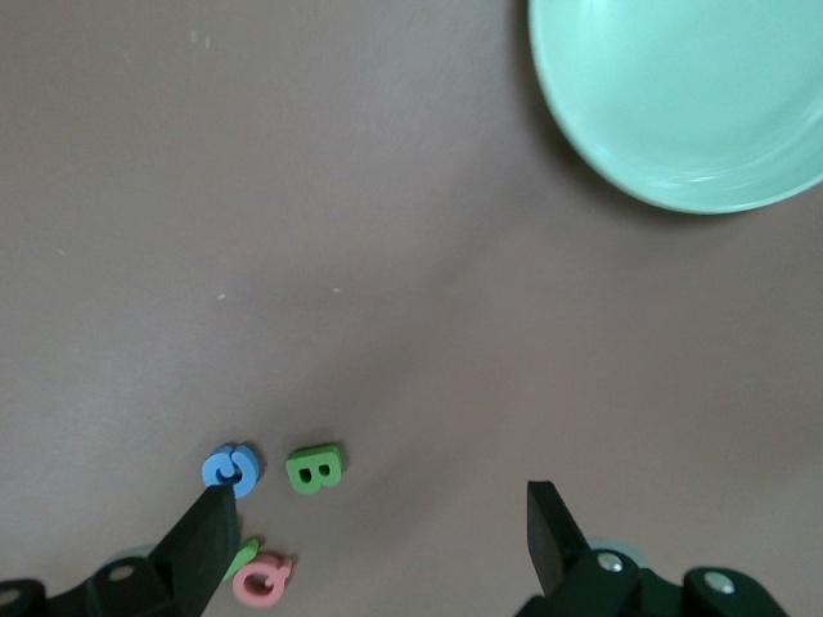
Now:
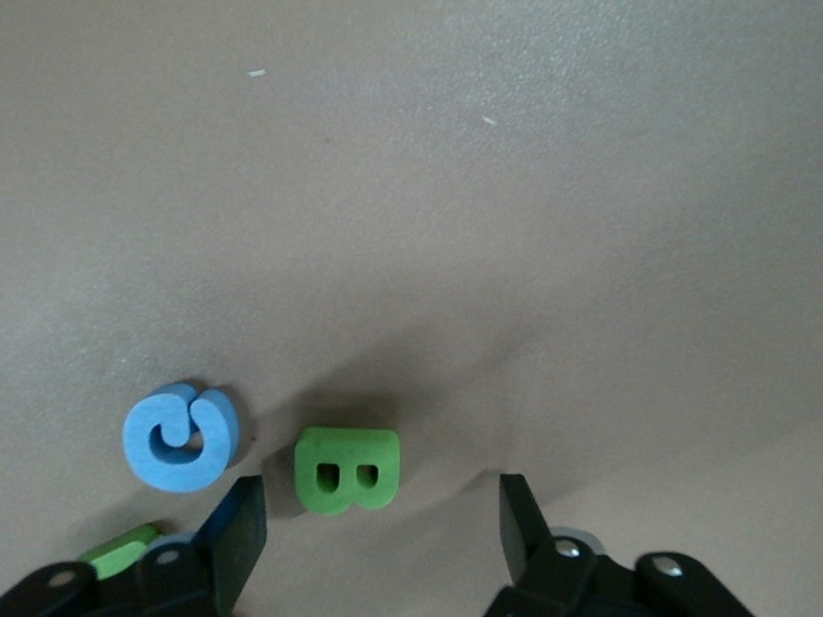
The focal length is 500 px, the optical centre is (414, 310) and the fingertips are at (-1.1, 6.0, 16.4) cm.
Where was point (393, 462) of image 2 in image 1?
[335, 460]
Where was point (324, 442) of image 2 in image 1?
[299, 459]
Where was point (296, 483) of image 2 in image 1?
[291, 481]
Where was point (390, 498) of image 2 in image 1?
[339, 477]
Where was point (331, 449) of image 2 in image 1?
[303, 461]
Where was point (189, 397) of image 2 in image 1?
[229, 452]
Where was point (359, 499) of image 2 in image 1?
[323, 482]
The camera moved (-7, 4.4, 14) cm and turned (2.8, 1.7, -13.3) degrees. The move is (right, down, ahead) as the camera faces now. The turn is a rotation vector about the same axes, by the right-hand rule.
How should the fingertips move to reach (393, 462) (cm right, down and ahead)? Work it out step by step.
Match in image 1: (335, 460)
Lens distortion: small
Corrected for the turn = (335, 460) rotated by (-2.8, -1.7, 13.3) degrees = (283, 463)
Parallax in x = 283 - 393 = -110 px
Pixels from centre = 283 - 414 = -131 px
Depth = (focal length * move right - pixels from centre * move ahead) / parallax = (500 * (-7) - (-131) * 14) / (-110) = (-3500 - (-1834)) / (-110) = -1666 / (-110) = 15.1 cm
Right of the camera = (x - centre x) * depth / focal length = (393 - 414) * 15.1 / 500 = -0.6 cm
Down from the camera = (y - centre y) * depth / focal length = (462 - 310) * 15.1 / 500 = 4.6 cm
From the fingertips = (right, down, depth) - fingertips = (-0.6, 4.6, 15.1) - (-1.1, 6.0, 16.4) = (0.5, -1.4, -1.3) cm
Would the fingertips close on that exact spot? maybe
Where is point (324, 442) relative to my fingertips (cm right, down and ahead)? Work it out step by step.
Match in image 1: (299, 459)
Lens distortion: small
Corrected for the turn = (299, 459) rotated by (-2.8, -1.7, 13.3) degrees = (247, 454)
Parallax in x = 247 - 324 = -77 px
Pixels from centre = 247 - 414 = -167 px
Depth = (focal length * move right - pixels from centre * move ahead) / parallax = (500 * (-7) - (-167) * 14) / (-77) = (-3500 - (-2338)) / (-77) = -1162 / (-77) = 15.1 cm
Right of the camera = (x - centre x) * depth / focal length = (324 - 414) * 15.1 / 500 = -2.7 cm
Down from the camera = (y - centre y) * depth / focal length = (442 - 310) * 15.1 / 500 = 4.0 cm
From the fingertips = (right, down, depth) - fingertips = (-2.7, 4.0, 15.1) - (-1.1, 6.0, 16.4) = (-1.6, -2.0, -1.3) cm
Would the fingertips close on that exact spot? no
